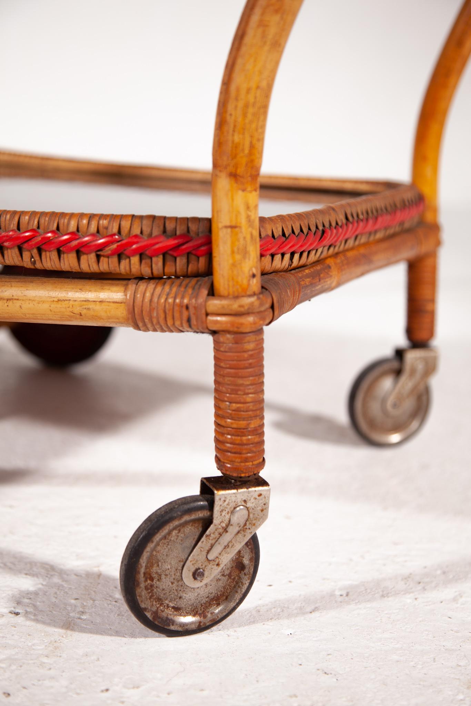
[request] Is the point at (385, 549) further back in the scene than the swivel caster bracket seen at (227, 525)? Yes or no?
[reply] yes
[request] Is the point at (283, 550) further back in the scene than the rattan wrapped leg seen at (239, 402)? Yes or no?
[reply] yes
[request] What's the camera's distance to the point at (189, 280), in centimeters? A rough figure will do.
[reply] Close to 68 cm.
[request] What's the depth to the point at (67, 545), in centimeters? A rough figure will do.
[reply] I'd say 79 cm.
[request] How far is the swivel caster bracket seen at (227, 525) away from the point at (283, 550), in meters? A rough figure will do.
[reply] approx 0.11 m
